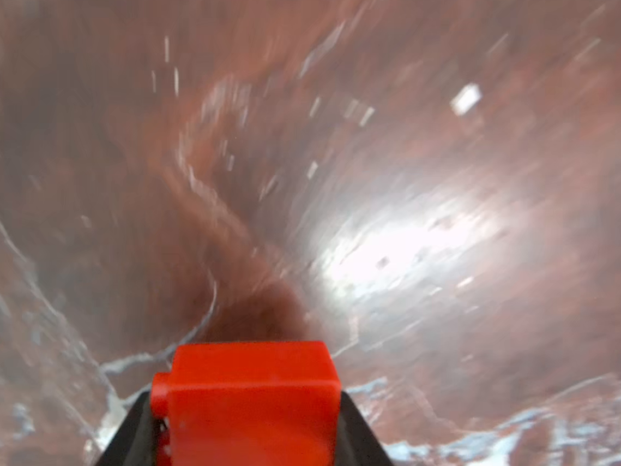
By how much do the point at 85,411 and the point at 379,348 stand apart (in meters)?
0.092

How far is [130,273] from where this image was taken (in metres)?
0.098

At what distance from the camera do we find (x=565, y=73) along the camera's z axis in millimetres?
108

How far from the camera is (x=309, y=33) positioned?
0.092 m

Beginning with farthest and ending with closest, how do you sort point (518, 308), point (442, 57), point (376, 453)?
point (518, 308), point (442, 57), point (376, 453)

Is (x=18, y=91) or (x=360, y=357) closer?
(x=18, y=91)

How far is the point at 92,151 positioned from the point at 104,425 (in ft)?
0.259

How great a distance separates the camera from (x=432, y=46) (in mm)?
99

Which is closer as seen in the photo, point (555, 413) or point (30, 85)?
point (30, 85)

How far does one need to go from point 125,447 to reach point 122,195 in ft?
0.182

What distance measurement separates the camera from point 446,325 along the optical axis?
122mm

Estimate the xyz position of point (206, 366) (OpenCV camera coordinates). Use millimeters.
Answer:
(-25, 29, 85)

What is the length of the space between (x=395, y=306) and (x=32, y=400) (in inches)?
4.43

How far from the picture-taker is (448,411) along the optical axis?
131mm

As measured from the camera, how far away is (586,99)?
112mm

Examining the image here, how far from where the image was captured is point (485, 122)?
0.108 meters

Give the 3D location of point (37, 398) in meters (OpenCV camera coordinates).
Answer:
(-0.083, 0.047, 0.103)

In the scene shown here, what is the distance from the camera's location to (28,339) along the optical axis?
0.319ft

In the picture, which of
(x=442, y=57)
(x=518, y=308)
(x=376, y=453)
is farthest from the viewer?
(x=518, y=308)

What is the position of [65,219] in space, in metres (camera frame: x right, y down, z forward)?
(-0.067, -0.003, 0.091)

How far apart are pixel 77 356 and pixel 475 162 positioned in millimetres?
125

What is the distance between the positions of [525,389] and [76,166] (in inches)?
5.90

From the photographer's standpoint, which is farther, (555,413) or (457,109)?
(555,413)
